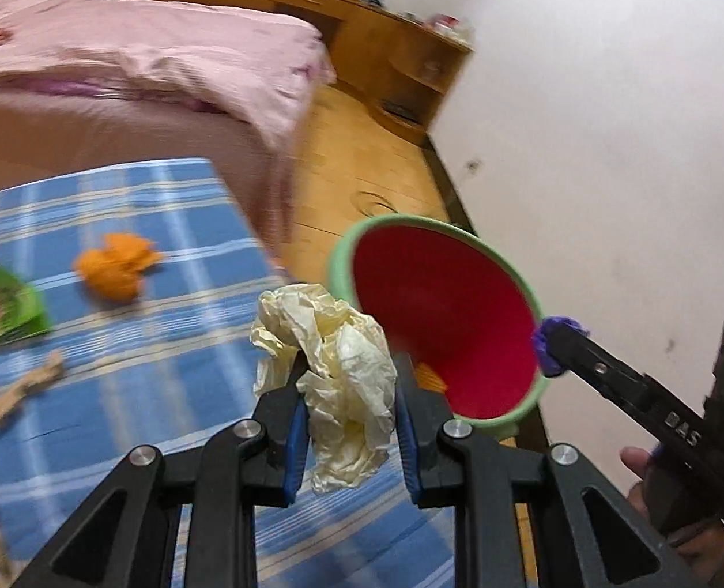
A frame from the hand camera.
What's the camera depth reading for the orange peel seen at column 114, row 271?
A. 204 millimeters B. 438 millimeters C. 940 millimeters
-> A.
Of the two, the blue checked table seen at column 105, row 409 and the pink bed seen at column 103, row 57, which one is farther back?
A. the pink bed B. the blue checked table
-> A.
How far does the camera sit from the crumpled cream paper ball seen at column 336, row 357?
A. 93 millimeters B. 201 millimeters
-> A.
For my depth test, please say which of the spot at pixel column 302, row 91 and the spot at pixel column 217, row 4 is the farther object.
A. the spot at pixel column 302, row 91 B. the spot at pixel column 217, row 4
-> B.
